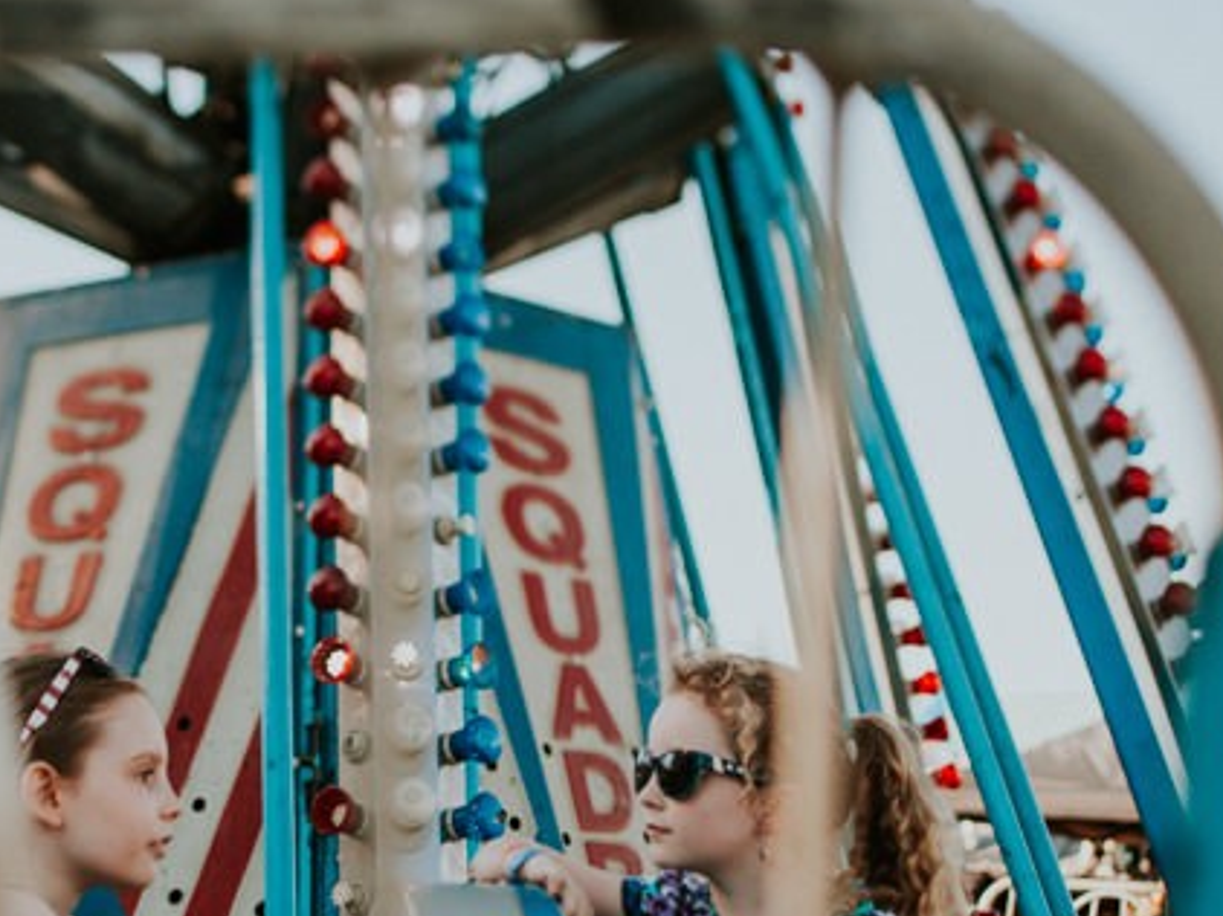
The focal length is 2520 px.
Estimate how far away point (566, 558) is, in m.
5.16
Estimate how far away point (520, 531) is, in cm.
510.4
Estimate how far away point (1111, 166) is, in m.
1.38
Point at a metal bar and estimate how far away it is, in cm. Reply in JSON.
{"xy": [273, 584], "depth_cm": 370.8}
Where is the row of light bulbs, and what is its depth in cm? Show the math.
Position in the image: (441, 453)
Endpoints: (360, 905), (389, 88)
Size in the image = √((389 − 360)² + (905 − 88)²) = 818 px
Actual size ≈ 117.8 cm
Distance from the camera = focal length × actual size ÷ size in the image = 2520 × 117.8 ÷ 818 = 362.9 cm
